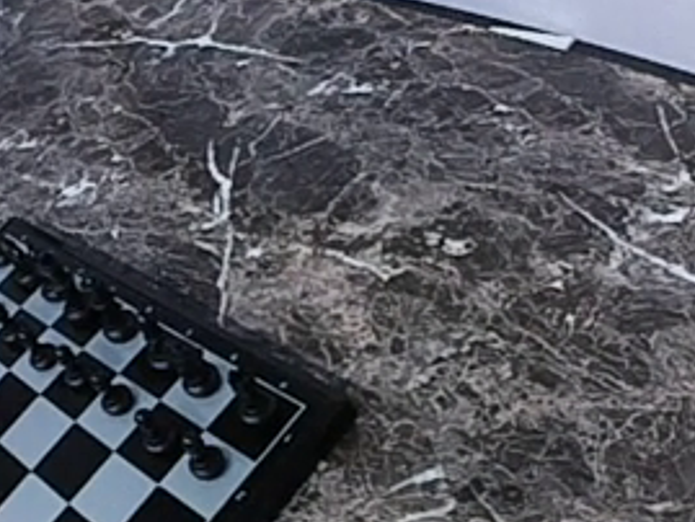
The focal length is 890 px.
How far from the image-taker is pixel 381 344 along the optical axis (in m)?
0.407

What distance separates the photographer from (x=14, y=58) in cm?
72.9

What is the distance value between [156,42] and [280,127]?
187mm

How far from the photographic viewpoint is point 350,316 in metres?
0.425

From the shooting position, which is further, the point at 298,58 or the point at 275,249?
the point at 298,58

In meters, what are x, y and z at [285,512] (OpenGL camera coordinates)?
(-0.026, -0.104, -0.359)

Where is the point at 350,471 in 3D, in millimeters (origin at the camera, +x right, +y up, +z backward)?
(1, -88, -365)

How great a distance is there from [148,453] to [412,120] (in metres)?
0.250

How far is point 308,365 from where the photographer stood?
411mm

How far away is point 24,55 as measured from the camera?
729 mm

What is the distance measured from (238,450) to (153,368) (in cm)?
7.0

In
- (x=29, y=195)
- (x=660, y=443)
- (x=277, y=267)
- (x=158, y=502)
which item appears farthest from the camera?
(x=29, y=195)

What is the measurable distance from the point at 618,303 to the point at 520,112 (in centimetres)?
15.2

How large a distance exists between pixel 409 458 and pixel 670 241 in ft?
0.539

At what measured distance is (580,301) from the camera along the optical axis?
0.395 m

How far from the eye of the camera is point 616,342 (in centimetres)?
37.4

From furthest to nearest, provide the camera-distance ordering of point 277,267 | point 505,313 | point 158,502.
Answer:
point 277,267 → point 505,313 → point 158,502

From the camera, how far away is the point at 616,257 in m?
0.407

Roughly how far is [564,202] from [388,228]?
0.091 m

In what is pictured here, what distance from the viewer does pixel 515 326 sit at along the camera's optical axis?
39.4cm

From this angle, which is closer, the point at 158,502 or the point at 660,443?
the point at 660,443

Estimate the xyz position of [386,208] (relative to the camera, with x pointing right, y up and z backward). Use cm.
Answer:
(2.0, 2.8, -47.0)

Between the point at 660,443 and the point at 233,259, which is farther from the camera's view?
the point at 233,259
